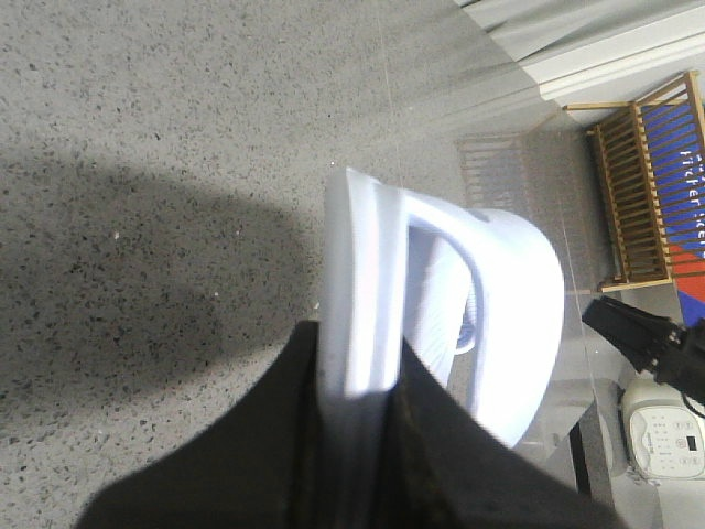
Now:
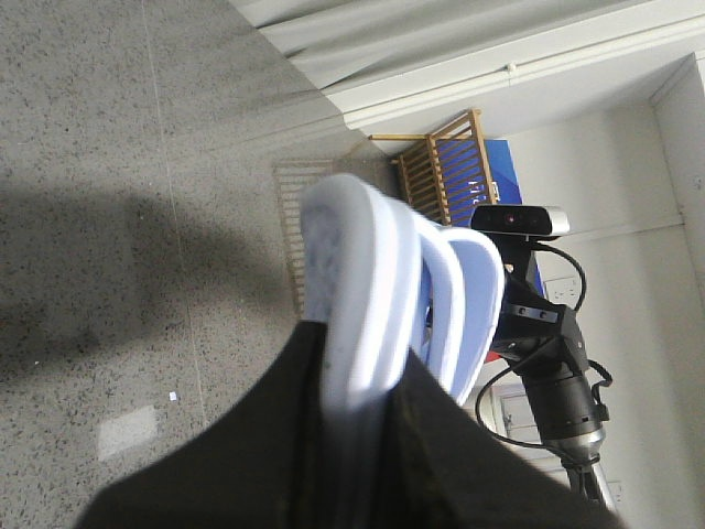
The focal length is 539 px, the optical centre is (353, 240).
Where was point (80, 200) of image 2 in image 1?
hidden
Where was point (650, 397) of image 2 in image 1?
out of view
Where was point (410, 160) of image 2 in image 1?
[608, 130]
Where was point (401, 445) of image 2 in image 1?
on the gripper
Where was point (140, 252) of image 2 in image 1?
hidden
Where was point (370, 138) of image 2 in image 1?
[565, 108]
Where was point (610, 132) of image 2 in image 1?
out of view
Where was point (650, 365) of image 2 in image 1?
out of view
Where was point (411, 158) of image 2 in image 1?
[610, 128]
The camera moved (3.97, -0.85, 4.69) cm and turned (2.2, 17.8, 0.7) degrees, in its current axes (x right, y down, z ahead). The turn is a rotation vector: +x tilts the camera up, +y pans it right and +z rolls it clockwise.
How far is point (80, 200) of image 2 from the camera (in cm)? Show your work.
Same point in image 1: hidden, so can't triangulate
Depth ≈ 36.4 cm
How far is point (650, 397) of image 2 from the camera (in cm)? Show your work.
Same point in image 1: out of view, so can't triangulate
Depth ≈ 156.0 cm
